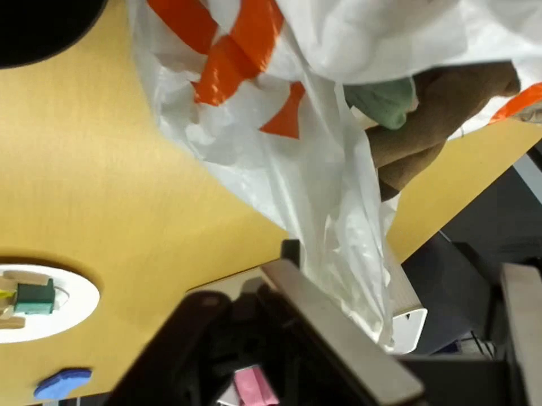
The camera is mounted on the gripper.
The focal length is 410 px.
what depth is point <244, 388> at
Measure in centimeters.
84.3 cm.
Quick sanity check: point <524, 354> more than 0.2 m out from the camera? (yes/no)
no
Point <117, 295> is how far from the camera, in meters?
It's about 0.686 m away.
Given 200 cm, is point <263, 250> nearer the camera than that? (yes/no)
yes
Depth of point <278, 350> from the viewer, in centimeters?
I'd say 11.3 cm.
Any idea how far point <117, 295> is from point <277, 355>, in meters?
Estimated: 0.632 m.
